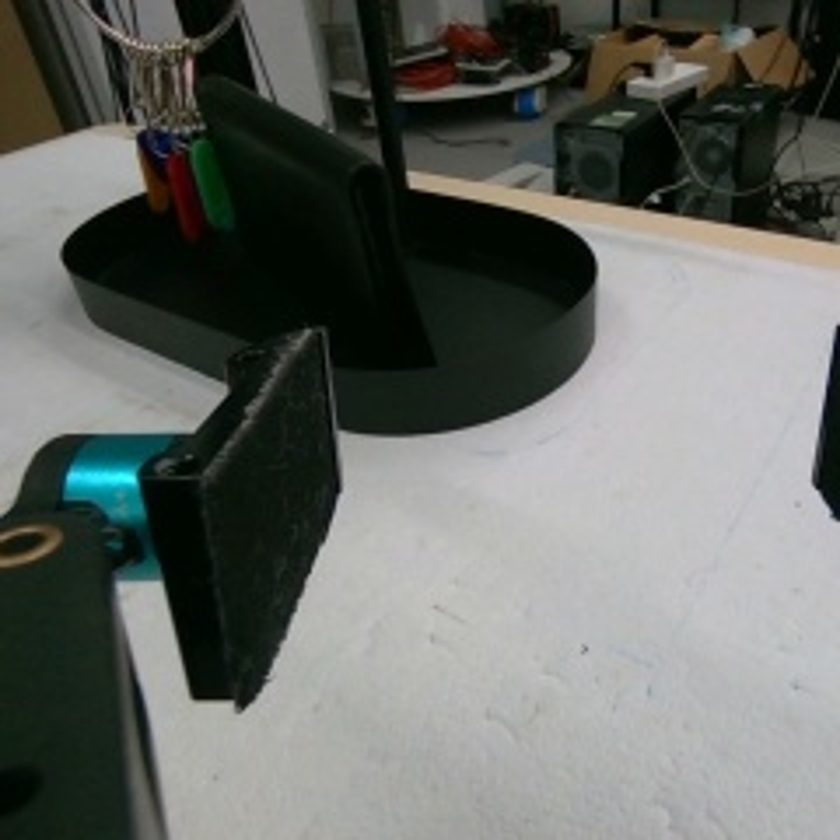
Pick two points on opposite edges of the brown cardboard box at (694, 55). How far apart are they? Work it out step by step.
Real span ≈ 65.3 cm
Edge pixels: (590, 63), (796, 48)
Apparent span = √((796 − 590)² + (63 − 48)²) = 207 px
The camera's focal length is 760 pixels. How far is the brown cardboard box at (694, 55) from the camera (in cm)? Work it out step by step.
Depth = focal length × real span ÷ apparent span = 760 × 65.3 ÷ 207 = 239.7 cm
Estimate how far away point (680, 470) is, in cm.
26.6
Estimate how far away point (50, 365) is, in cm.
35.2
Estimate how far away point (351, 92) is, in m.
2.856
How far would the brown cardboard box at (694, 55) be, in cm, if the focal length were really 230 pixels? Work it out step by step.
Depth = focal length × real span ÷ apparent span = 230 × 65.3 ÷ 207 = 72.6 cm
